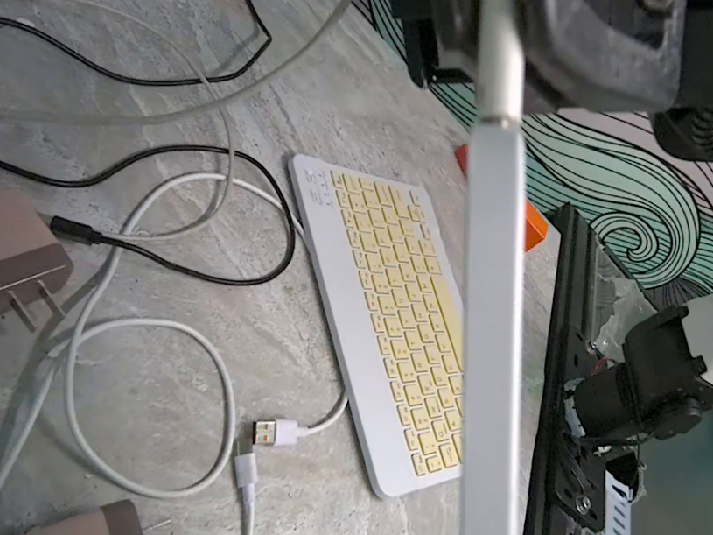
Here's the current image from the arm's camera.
1. Which is further off, pixel (138, 476) or pixel (421, 124)?
pixel (421, 124)
2. Would pixel (199, 66) be more than 78cm from the camera in this shot? Answer yes or no.
no
3. Which has the larger distance to the camera, pixel (315, 109) or pixel (100, 493)?
pixel (315, 109)
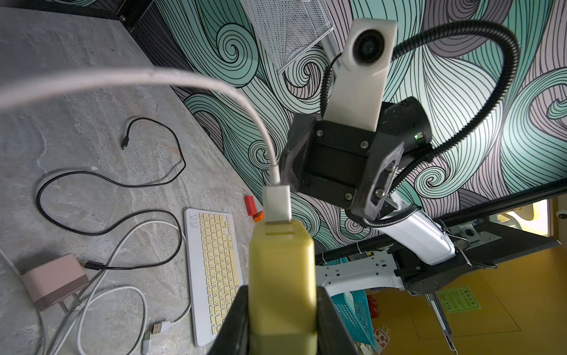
4. Which is further off, pixel (254, 339) or pixel (161, 17)?
pixel (161, 17)
5. Would pixel (333, 24) be more than 34cm from the camera in this shot? Answer yes or no.
yes
6. Which has the larger distance to the camera, pixel (324, 332) or pixel (325, 149)?
pixel (325, 149)
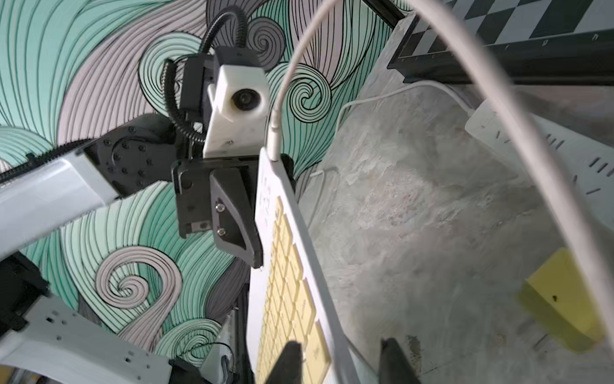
7. Which is further off, pixel (521, 43) or pixel (358, 224)?
pixel (358, 224)
8. Would pixel (30, 219) be more than 20cm from the camera in this shot? Answer yes or no.
yes
9. Which has the larger distance to the camera, pixel (122, 18) or pixel (588, 325)?
pixel (122, 18)
